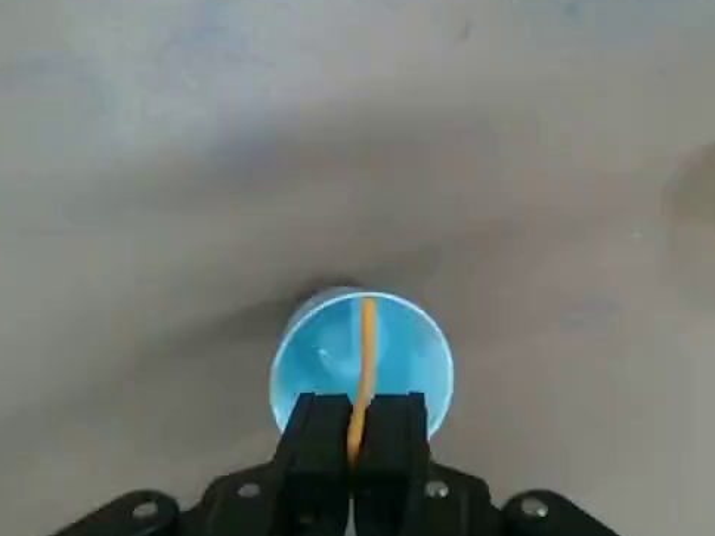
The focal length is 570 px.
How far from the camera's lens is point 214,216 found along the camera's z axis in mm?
293

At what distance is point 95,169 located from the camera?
0.279m

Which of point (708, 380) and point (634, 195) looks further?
point (708, 380)

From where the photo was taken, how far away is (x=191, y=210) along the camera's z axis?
29.1 cm

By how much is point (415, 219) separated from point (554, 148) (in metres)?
0.087

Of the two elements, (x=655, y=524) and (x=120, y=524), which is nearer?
(x=120, y=524)

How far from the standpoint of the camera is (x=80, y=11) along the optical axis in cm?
25.8

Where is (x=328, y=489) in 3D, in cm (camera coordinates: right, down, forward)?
(-0.5, 4.2, 11.2)

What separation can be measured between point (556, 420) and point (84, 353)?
277 millimetres

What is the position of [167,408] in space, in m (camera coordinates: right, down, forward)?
(-0.102, 0.076, 0.320)

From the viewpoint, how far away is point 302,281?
0.309 meters

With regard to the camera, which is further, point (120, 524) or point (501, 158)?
point (501, 158)

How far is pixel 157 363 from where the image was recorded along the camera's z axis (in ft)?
1.024

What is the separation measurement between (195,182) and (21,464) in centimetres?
17.9

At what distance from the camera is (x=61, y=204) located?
0.282 m

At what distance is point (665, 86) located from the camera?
304 millimetres

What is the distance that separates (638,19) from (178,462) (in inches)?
13.86
